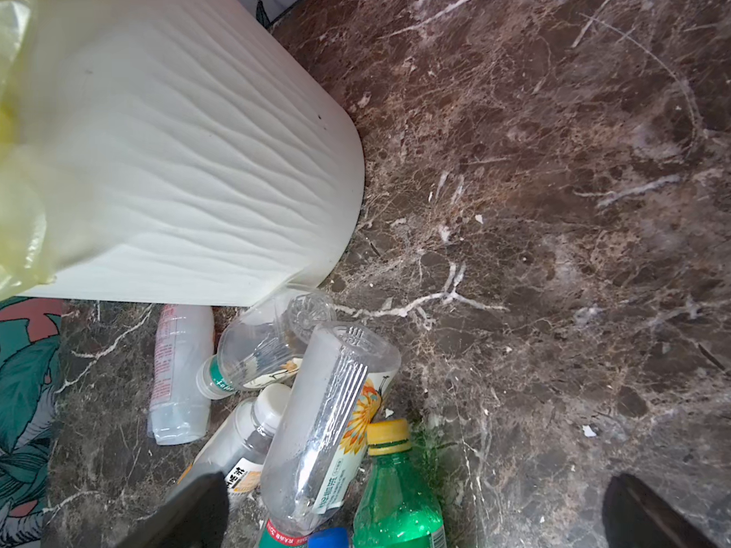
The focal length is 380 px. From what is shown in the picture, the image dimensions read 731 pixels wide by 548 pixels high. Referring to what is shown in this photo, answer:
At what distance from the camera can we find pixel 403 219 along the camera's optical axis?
33.4 centimetres

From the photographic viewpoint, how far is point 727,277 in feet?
0.638

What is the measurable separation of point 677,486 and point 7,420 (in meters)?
0.867

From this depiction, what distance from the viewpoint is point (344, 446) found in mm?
274

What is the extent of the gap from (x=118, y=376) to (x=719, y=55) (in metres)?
0.713

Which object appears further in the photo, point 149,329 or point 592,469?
point 149,329

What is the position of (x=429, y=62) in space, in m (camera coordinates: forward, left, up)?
(0.345, -0.060, 0.181)

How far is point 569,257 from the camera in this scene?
0.812 feet

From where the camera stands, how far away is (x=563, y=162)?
0.260 metres

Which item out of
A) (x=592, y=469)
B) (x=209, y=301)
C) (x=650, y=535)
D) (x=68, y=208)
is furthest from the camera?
(x=209, y=301)

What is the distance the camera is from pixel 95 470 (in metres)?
0.562

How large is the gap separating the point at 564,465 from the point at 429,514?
9.2 cm

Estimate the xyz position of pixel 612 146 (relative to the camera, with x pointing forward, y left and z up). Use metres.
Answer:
(0.242, -0.170, 0.082)

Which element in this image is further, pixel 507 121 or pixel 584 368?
pixel 507 121

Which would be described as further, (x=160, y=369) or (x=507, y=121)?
(x=160, y=369)

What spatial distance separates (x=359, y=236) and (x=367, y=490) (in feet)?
0.647

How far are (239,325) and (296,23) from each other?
345mm

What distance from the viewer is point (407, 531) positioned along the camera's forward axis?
23.4cm

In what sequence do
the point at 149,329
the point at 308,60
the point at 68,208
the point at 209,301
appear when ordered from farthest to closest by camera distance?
1. the point at 149,329
2. the point at 308,60
3. the point at 209,301
4. the point at 68,208

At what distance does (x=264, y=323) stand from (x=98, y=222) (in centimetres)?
13.8

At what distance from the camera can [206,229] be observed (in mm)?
259

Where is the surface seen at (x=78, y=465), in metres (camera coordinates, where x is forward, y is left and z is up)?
(0.588, 0.398, -0.252)

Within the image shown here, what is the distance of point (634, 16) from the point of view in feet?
0.806
